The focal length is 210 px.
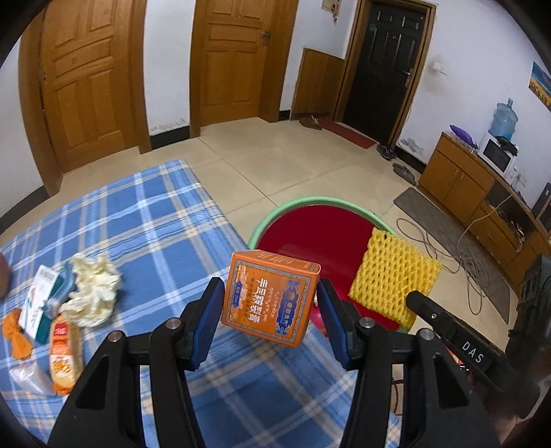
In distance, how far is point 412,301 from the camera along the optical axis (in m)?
0.155

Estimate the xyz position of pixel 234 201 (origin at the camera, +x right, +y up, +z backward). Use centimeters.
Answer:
(-21.1, 14.6, -113.0)

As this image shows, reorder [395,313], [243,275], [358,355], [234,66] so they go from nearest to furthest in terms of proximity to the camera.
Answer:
1. [358,355]
2. [243,275]
3. [395,313]
4. [234,66]

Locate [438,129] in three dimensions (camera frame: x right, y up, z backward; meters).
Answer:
(1.710, 1.023, -1.509)

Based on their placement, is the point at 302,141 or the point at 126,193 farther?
the point at 302,141

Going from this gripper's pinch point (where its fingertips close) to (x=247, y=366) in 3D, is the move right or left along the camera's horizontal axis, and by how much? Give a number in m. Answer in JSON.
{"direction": "left", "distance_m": 0.021}

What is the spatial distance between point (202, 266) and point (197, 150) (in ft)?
4.927

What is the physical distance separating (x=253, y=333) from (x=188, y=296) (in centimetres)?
10.5

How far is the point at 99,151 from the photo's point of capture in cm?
124.3

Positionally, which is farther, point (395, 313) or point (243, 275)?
point (395, 313)

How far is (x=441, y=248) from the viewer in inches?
43.33

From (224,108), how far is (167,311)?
83.47 inches

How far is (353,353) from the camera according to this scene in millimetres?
60

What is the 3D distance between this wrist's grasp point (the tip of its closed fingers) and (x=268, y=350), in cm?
7.6

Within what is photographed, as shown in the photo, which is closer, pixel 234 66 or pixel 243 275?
pixel 243 275

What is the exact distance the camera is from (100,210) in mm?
238

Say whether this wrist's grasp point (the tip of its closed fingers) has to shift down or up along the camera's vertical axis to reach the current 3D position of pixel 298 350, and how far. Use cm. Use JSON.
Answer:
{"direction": "down", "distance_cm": 7.2}

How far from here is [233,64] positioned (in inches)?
60.03

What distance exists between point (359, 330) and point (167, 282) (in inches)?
7.30

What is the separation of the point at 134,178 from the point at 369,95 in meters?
2.775

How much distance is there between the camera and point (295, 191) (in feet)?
4.145

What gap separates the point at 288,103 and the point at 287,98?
0.065 m

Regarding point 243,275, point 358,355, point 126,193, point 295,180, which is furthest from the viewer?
point 295,180

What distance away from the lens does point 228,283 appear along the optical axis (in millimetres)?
108

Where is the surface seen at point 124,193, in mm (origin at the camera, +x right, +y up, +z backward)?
(-233, 54, -269)

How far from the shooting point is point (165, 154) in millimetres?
1402

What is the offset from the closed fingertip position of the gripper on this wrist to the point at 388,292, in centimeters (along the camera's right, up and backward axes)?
(11.0, -2.6, -4.3)
